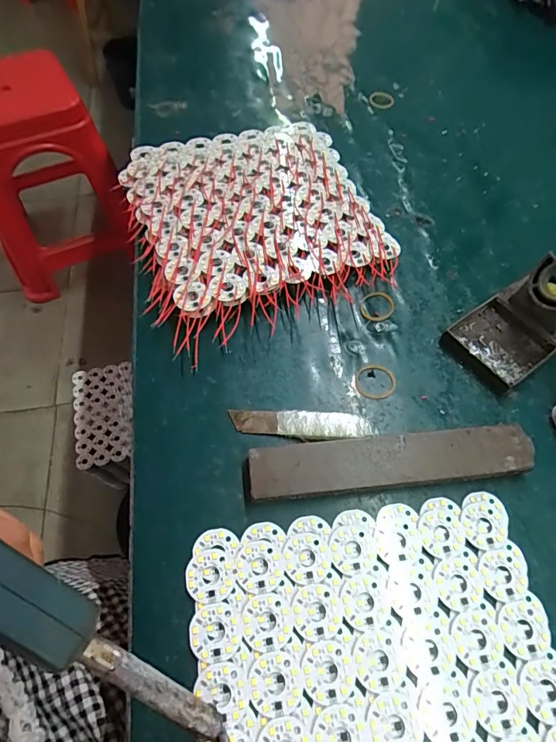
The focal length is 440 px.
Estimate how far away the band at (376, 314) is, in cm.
39.2
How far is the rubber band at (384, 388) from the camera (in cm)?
35.3
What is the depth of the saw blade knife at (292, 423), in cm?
32.7
